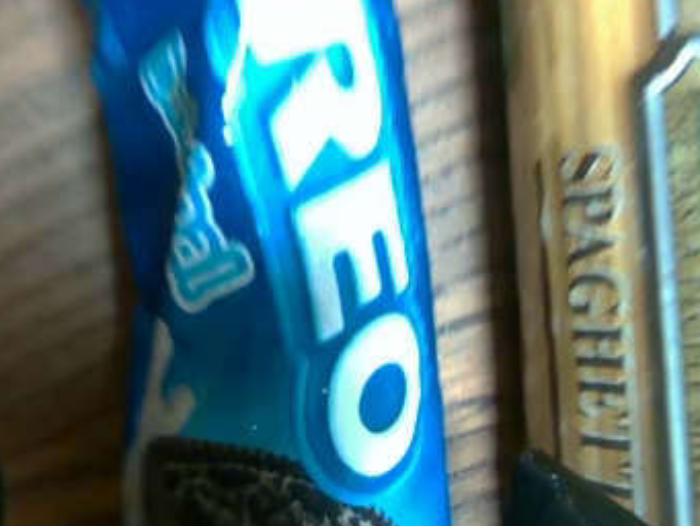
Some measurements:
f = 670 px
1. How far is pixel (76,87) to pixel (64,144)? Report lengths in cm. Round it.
Approx. 1 cm
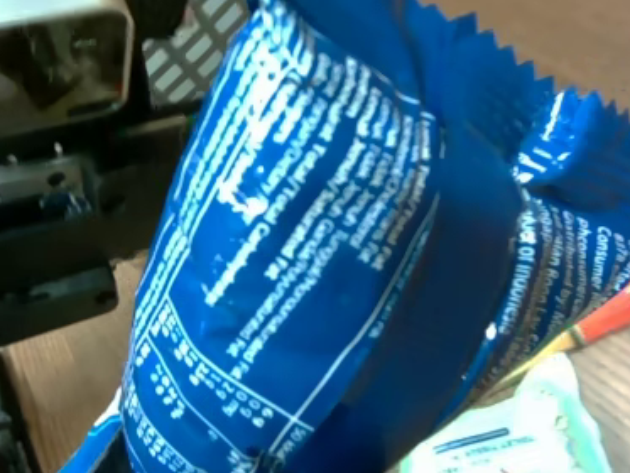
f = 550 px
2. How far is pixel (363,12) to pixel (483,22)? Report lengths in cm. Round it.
Approx. 50 cm
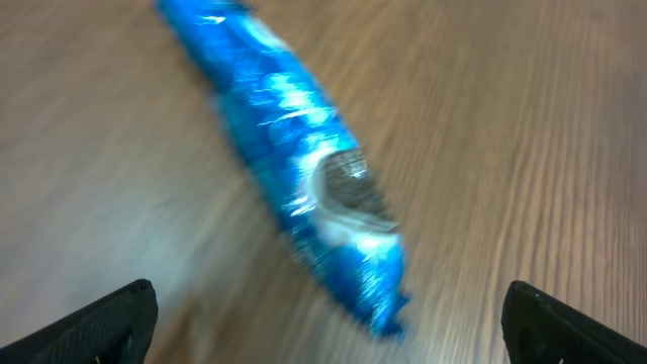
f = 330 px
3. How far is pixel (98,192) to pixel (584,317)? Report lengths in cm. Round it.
Approx. 18 cm
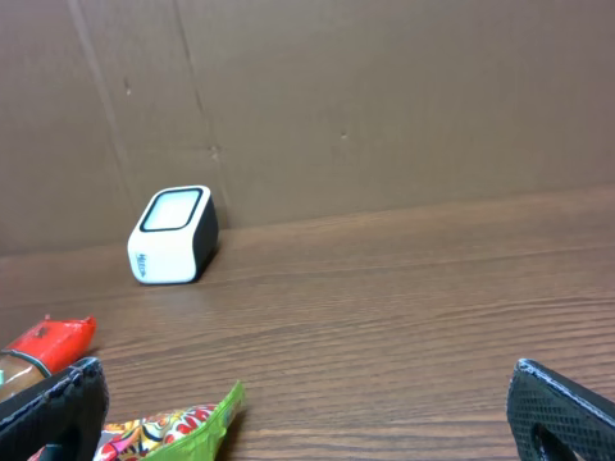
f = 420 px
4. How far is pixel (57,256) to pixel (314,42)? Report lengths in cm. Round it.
Approx. 52 cm
